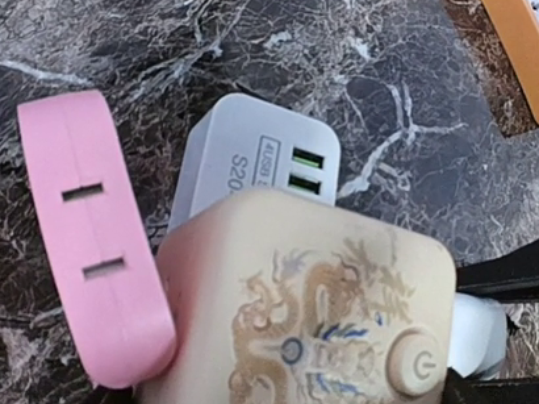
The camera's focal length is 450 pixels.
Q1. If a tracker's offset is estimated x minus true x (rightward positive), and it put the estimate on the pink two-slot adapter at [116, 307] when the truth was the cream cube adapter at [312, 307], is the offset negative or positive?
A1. negative

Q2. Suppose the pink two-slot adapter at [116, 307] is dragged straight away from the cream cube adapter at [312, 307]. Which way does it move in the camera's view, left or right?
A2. left

